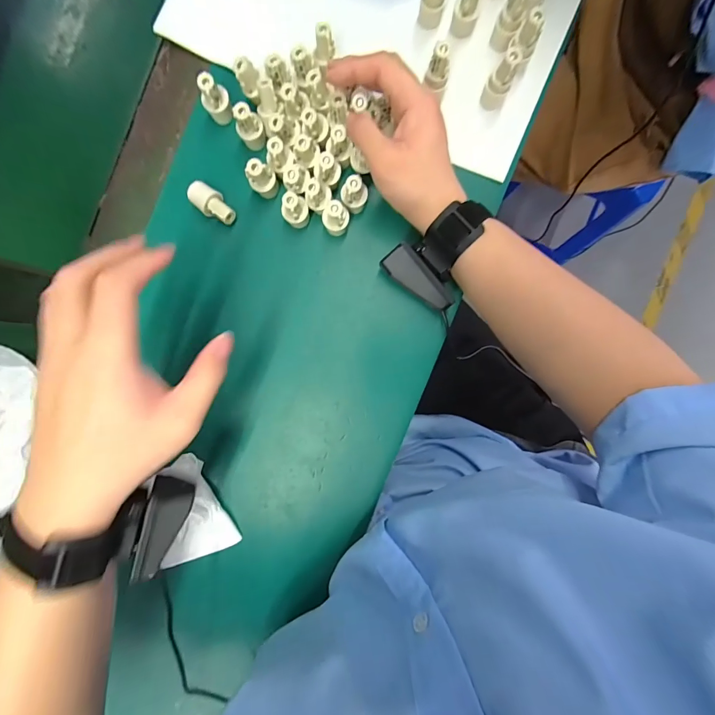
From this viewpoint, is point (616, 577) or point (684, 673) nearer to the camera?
point (684, 673)

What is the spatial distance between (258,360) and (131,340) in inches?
5.97

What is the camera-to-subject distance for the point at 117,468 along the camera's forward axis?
20.3 cm

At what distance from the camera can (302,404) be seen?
14.00 inches

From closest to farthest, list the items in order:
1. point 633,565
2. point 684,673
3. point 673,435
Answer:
1. point 684,673
2. point 633,565
3. point 673,435

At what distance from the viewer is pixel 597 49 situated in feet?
1.688

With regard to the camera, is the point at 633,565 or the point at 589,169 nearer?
the point at 633,565

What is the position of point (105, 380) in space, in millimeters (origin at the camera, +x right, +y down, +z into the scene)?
(-136, 12, 196)

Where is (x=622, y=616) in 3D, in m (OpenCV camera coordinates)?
(0.114, 0.112, 0.157)

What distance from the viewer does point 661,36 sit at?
46.1 cm

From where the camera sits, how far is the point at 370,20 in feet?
1.166

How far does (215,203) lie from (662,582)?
39.1 centimetres

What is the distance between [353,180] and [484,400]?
29.9 cm

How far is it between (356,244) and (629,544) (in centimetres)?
29.7

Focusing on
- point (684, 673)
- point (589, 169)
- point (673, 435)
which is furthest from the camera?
point (589, 169)

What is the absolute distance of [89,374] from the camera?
19.4 cm

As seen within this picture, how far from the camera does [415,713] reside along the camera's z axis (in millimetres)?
161

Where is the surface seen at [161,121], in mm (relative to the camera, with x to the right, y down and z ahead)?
(-187, -225, 346)

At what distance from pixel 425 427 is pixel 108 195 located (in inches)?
16.59

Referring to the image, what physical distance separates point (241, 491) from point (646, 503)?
32.3 cm

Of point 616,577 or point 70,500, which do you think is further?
point 70,500

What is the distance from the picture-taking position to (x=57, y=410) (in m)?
0.194

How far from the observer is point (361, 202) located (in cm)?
32.8
